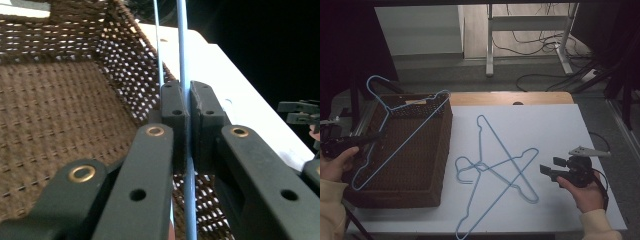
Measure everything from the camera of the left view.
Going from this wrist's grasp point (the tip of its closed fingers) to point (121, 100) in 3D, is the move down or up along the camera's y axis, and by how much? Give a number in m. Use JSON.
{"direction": "up", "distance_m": 0.028}

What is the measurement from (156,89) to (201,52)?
1.443 ft

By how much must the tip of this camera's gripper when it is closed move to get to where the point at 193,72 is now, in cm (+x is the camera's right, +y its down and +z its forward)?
(7.9, -12.3, 47.0)

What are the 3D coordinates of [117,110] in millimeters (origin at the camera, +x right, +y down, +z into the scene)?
(-69, -15, 358)

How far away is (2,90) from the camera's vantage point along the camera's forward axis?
0.928ft

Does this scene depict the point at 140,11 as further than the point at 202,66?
Yes

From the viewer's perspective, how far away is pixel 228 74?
69.4cm

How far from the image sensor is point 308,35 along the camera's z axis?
1063mm

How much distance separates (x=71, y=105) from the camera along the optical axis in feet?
1.050

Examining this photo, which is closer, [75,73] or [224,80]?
[75,73]

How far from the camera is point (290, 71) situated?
1135 mm

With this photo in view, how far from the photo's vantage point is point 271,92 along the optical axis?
121.3cm

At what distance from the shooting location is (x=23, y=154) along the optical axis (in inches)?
9.87

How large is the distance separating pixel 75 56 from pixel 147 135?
35.3 centimetres

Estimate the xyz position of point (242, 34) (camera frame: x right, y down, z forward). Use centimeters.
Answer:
(51.6, -53.5, 132.5)

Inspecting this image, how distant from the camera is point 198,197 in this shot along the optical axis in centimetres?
28.7

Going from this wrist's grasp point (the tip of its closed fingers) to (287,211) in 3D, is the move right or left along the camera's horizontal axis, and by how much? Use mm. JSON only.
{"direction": "right", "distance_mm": 18}

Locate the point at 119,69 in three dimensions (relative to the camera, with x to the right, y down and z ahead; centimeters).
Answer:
(-6.6, -8.4, 36.3)

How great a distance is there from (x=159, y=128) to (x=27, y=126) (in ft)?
0.813

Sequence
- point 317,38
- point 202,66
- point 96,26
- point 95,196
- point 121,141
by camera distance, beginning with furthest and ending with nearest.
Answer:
1. point 317,38
2. point 202,66
3. point 96,26
4. point 121,141
5. point 95,196

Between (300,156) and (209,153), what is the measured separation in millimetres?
649

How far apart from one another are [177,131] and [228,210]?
0.116ft

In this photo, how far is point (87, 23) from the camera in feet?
1.133

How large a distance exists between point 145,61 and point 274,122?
51.8 cm

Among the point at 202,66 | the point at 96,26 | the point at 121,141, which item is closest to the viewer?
the point at 121,141

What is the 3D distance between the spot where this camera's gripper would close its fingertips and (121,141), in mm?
232

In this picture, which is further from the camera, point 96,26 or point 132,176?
point 96,26
